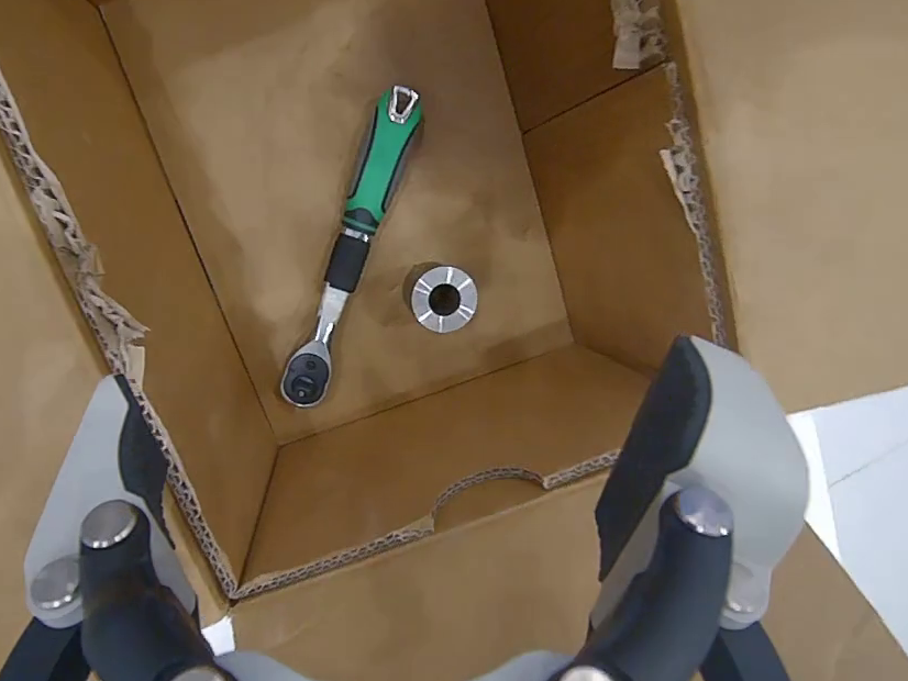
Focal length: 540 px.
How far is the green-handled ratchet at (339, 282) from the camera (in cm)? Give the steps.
Physical size ≈ 20.3 cm
Edge pixels: (297, 406), (408, 86)
Apparent size = √((408 - 297)² + (406 - 86)²) = 339 px
Distance from the camera = focal length × physical size / apparent size = 540 × 20.3 / 339 = 32.3 cm
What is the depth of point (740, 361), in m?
0.092
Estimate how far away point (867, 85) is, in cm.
17.7
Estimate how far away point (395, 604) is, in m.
0.207
